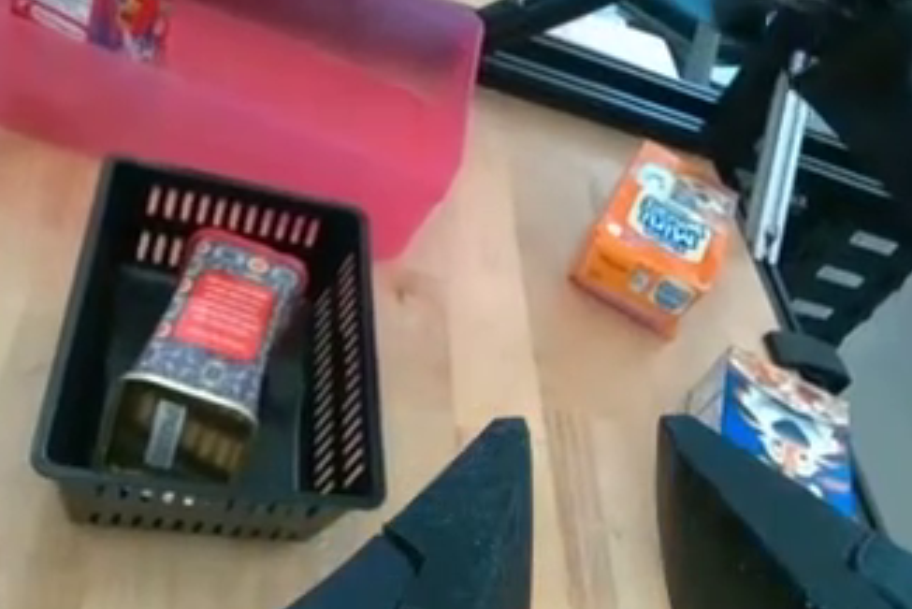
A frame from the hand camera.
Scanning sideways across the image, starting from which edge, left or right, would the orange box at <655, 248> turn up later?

left

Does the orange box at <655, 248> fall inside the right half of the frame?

yes

